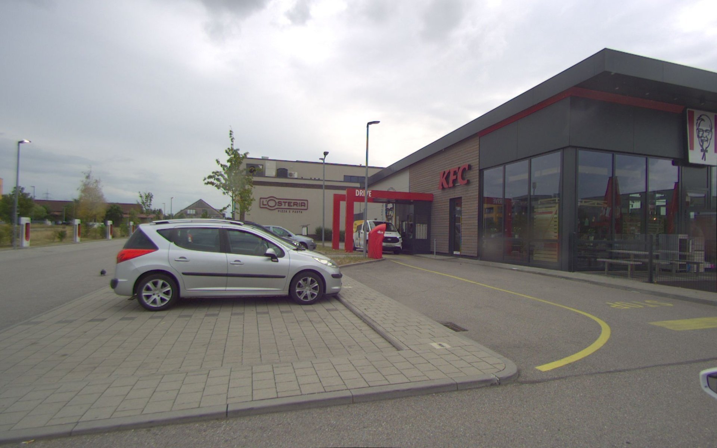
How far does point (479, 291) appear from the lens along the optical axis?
336 inches

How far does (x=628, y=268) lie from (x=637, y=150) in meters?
4.35

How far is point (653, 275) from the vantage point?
10959 millimetres

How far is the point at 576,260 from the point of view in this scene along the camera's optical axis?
12.0 m

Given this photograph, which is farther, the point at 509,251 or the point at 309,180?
the point at 309,180

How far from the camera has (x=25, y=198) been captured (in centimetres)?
4609

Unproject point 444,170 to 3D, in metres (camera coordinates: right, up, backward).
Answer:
(4.44, 2.86, -19.63)

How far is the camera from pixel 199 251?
645cm

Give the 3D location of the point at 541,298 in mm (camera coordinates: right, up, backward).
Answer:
(3784, -1453, -7724)

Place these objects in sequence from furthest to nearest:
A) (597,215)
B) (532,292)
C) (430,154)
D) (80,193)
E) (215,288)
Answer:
(80,193)
(430,154)
(597,215)
(532,292)
(215,288)

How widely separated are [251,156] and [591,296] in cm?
4268

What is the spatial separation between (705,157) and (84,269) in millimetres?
22430

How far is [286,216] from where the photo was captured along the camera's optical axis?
43.0 meters

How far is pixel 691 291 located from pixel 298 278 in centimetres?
852

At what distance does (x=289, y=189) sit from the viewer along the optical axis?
43.1m

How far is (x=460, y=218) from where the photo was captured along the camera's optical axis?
60.6ft

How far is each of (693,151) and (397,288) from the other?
1356 centimetres

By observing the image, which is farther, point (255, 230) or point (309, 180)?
point (309, 180)

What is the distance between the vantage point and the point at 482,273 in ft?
37.9

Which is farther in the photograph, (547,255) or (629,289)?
(547,255)

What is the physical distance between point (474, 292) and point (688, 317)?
3597mm

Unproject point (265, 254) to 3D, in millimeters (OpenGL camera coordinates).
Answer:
(-1741, -476, -6699)

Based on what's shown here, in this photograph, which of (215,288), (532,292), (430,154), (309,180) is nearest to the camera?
(215,288)
